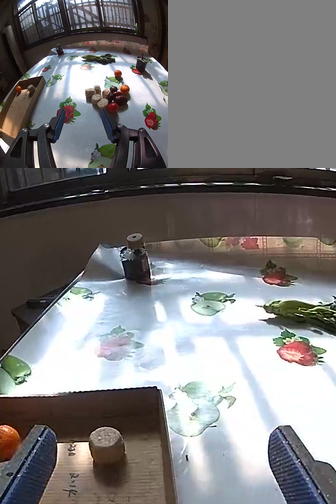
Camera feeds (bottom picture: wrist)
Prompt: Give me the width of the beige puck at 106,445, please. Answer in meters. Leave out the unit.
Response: 0.033

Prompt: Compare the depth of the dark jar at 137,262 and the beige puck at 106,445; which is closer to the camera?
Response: beige puck

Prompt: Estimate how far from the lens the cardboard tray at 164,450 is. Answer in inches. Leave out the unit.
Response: 11.8

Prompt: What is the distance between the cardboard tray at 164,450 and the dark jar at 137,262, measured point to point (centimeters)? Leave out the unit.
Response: 44.3

